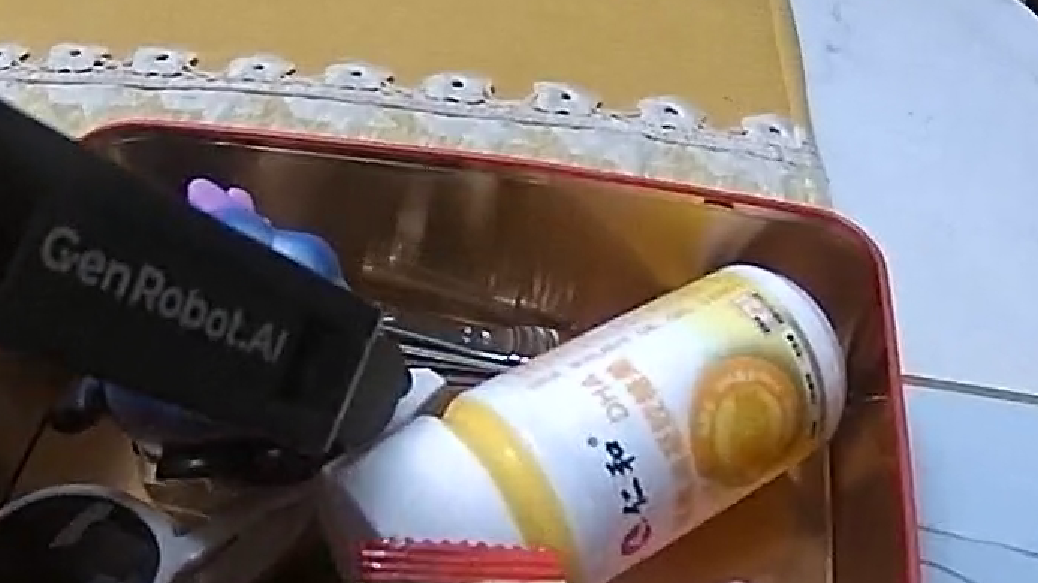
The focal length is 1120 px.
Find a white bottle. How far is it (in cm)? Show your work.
Pixel: (615, 443)
Edge pixels: (543, 357), (650, 553)
Size in the image = sqrt((650 - 543)**2 + (553 - 357)**2) = 223 px
Actual size ~ 4.1 cm
Depth = focal length * actual size / size in the image = 1120 * 4.1 / 223 = 20.6 cm
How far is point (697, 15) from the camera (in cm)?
39.7
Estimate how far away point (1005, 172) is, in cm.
35.1
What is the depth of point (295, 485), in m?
0.19
